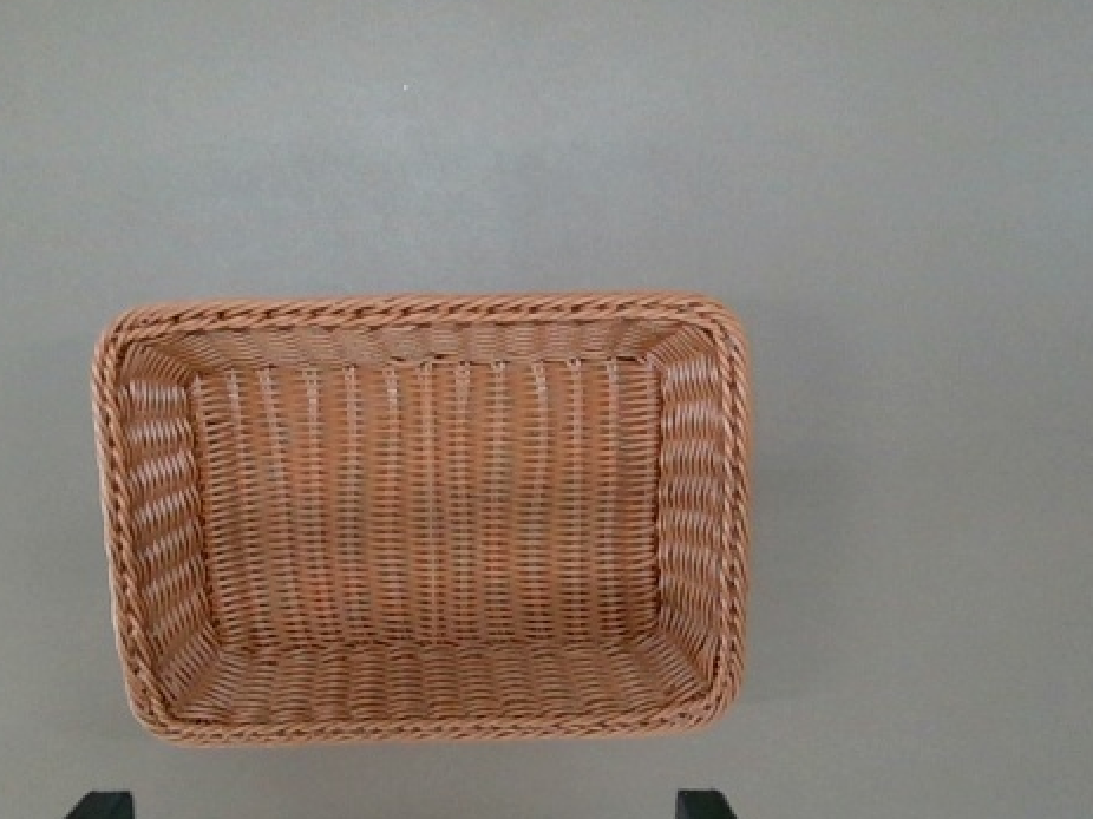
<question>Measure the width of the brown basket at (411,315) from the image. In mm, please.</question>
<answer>241 mm.</answer>
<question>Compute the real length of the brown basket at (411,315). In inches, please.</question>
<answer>13.4 in.</answer>
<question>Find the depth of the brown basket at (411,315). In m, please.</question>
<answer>0.469 m.</answer>
